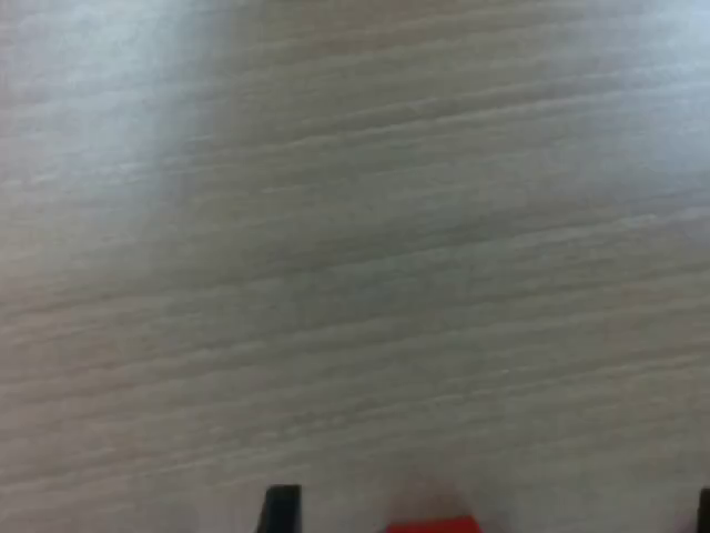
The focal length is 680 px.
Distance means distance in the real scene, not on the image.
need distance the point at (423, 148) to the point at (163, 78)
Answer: 7.5 cm
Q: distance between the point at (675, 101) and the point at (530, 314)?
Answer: 7.4 cm
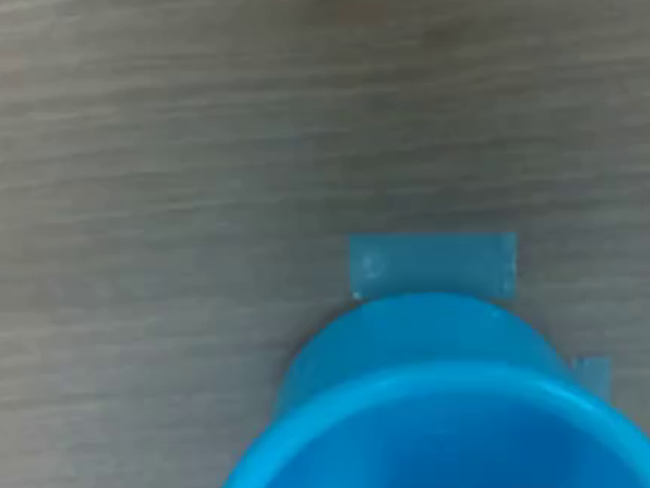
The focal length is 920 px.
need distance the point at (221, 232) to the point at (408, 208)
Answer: 4.9 cm
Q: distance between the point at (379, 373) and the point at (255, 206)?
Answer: 8.1 cm
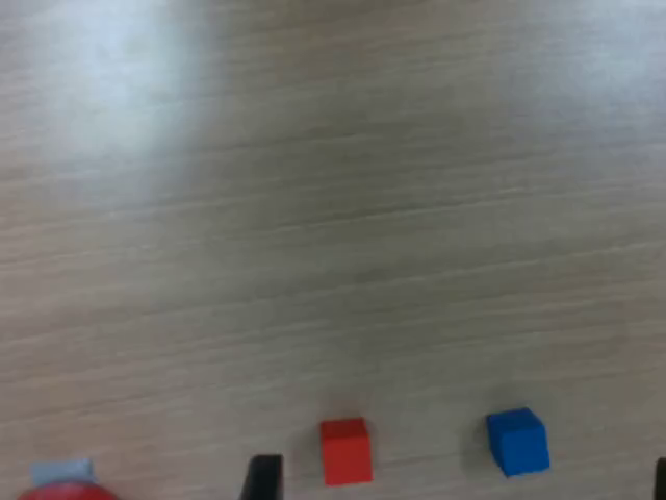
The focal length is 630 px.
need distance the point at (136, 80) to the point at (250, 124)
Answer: 6.1 cm
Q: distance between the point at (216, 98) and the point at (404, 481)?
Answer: 23.9 cm
